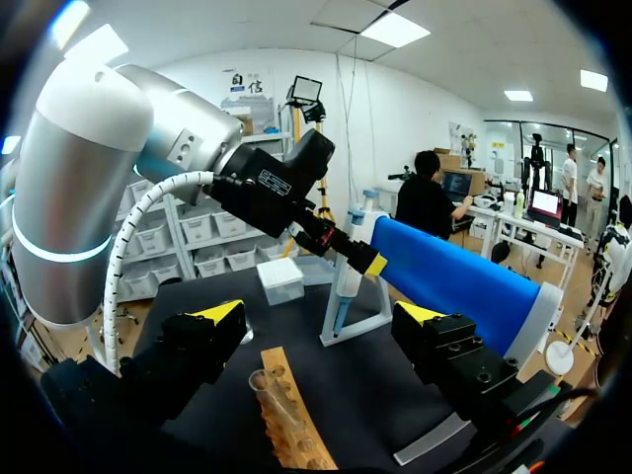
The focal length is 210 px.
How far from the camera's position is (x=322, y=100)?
219.2cm

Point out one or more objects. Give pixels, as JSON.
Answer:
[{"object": "clear test tube", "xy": [269, 390]}]

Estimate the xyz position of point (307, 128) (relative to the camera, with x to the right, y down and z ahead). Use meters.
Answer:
(-0.145, -1.183, 2.222)

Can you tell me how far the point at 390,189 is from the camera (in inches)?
87.50

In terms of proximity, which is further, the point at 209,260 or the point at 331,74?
the point at 331,74

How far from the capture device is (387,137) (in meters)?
2.676

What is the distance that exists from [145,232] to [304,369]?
70.44 inches

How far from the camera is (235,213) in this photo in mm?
178

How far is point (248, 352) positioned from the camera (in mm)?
360

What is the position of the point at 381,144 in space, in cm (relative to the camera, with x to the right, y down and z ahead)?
(86.5, -121.0, 267.2)

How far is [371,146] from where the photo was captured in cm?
262.0

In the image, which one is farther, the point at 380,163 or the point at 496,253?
the point at 380,163

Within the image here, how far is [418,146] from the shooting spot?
2.944m

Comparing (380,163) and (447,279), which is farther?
(380,163)

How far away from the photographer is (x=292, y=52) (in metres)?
1.860

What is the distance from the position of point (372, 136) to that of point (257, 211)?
282.7 cm

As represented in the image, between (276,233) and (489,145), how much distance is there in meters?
6.476

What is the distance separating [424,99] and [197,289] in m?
3.968
